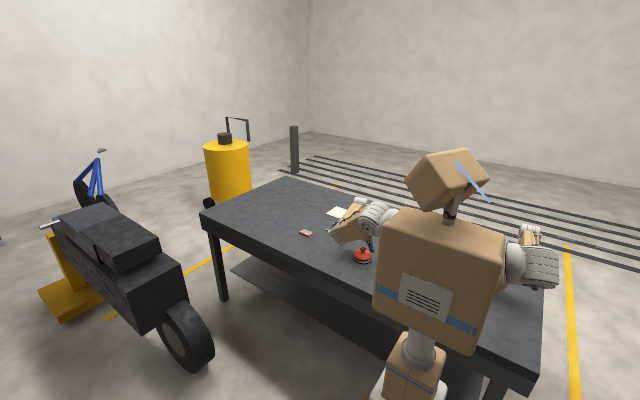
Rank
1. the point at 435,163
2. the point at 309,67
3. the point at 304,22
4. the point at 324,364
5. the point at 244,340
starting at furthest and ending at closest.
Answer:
the point at 309,67
the point at 304,22
the point at 244,340
the point at 324,364
the point at 435,163

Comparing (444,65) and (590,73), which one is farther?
(444,65)

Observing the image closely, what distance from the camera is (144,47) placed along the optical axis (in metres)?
4.675

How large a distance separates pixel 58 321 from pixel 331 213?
2.291 meters

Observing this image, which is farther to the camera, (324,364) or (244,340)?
(244,340)

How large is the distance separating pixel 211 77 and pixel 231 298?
468.5 cm

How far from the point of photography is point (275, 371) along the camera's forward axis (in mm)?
2030

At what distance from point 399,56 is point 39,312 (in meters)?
7.065

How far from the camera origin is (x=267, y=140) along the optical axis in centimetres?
740.2

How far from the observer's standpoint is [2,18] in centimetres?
342.6

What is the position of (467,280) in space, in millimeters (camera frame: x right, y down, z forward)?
(393, 214, 786)

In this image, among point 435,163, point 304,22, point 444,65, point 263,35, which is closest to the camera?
point 435,163

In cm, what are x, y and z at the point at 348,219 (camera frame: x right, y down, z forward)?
(12.1, 8.3, 125.3)

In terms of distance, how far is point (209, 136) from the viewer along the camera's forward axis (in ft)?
19.805

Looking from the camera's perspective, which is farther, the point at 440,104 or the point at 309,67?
the point at 309,67

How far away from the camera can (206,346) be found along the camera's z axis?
185.2 cm

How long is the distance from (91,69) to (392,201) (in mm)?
4742

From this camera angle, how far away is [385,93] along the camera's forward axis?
697.1 cm

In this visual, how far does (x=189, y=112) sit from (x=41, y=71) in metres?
2.088

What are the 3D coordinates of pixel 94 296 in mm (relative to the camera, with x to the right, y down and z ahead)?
(-1878, 804, 2457)

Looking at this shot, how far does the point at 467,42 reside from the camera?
5.689 m

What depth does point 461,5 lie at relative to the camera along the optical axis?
5.544 m

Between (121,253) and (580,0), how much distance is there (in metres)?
6.920
